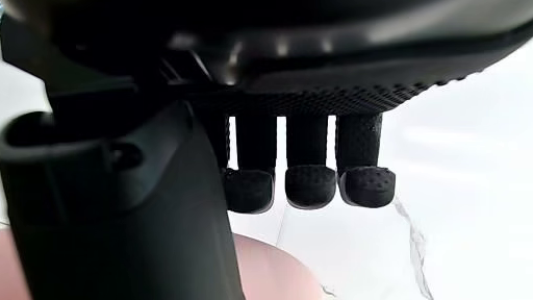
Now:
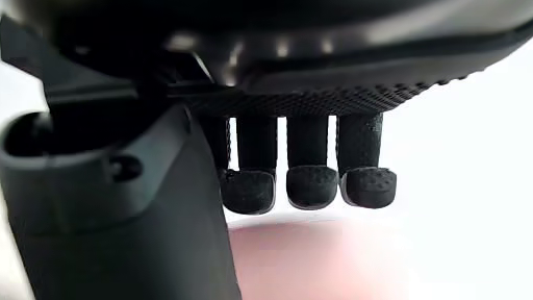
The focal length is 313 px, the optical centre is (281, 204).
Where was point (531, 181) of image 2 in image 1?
[532, 195]
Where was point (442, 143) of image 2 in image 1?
[447, 138]
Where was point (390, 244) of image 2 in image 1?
[373, 241]
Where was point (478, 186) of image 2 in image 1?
[476, 192]
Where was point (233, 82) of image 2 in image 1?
on the gripper
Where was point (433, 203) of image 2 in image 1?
[426, 203]
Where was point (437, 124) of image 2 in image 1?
[445, 116]
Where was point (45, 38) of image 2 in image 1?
on the gripper
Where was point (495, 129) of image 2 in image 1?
[504, 132]
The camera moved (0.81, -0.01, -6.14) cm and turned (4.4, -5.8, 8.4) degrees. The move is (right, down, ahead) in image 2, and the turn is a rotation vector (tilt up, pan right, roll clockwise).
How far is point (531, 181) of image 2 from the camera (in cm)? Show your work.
Same point in image 1: (532, 195)
Lens distortion: small
With the camera's turn undone = (532, 195) rotated by (-4.4, 5.8, -8.4) degrees = (585, 177)
Shift in x = 585 − 531 = 54 px
Pixels from centre = 585 − 281 = 304 px
Depth = (focal length × move right − pixels from centre × move ahead) / shift = (313 × 0.81 − 304 × (-6.14)) / 54 = (253.53 − (-1866.56)) / 54 = 2120.09 / 54 = 39.3 cm
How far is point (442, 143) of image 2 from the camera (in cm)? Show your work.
Same point in image 1: (447, 138)
Lens distortion: small
With the camera's turn undone = (447, 138) rotated by (-4.4, 5.8, -8.4) degrees = (476, 133)
Shift in x = 476 − 442 = 34 px
Pixels from centre = 476 − 281 = 195 px
Depth = (focal length × move right − pixels from centre × move ahead) / shift = (313 × 0.81 − 195 × (-6.14)) / 34 = (253.53 − (-1197.3)) / 34 = 1450.83 / 34 = 42.7 cm
